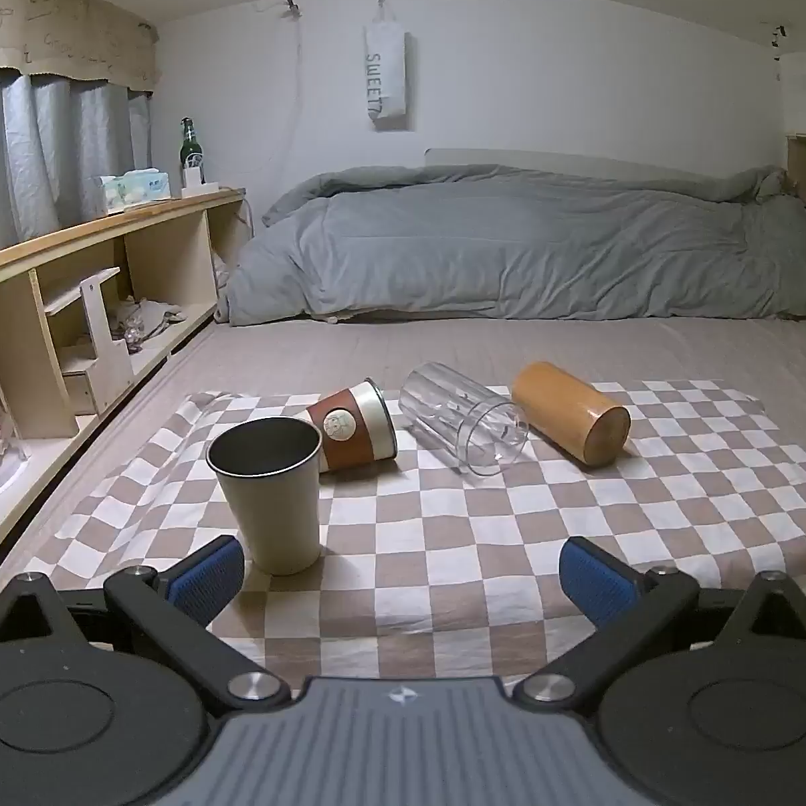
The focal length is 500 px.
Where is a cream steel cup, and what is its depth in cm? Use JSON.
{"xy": [267, 495], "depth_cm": 32.6}
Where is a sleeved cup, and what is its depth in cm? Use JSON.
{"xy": [353, 425], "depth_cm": 46.4}
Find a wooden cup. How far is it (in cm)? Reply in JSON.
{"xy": [570, 422], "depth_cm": 47.4}
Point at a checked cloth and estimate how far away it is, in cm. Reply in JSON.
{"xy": [470, 539], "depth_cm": 40.2}
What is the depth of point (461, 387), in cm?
49.9
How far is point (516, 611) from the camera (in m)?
0.338
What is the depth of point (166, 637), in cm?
7.1
